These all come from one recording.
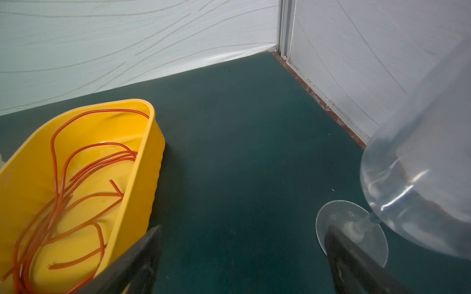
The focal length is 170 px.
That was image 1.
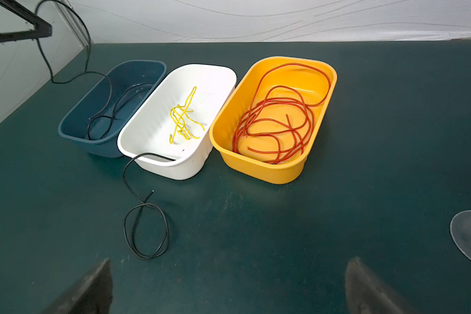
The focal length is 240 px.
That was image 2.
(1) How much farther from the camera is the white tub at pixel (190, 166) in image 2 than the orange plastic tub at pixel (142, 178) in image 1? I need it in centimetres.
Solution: 20.3 centimetres
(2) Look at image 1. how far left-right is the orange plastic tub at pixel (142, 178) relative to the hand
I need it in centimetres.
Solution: left 11.0 centimetres
